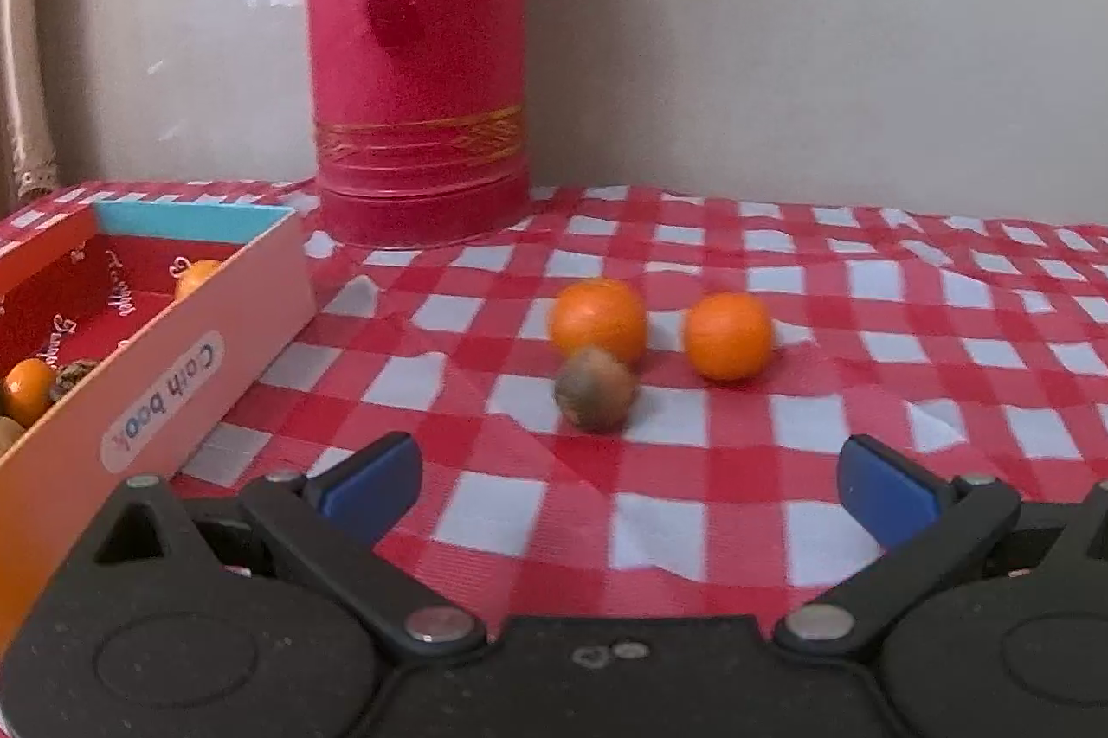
What's the minimum gripper opening that fits around the small brown fruit @ (x=593, y=388)? Roughly is fine.
Answer: The breadth of the small brown fruit @ (x=593, y=388) is about 1 inch.
Could you estimate how far the small brown fruit @ (x=593, y=388) is from the camera? Roughly is fine.
Answer: The small brown fruit @ (x=593, y=388) has a depth from the camera of 9 inches.
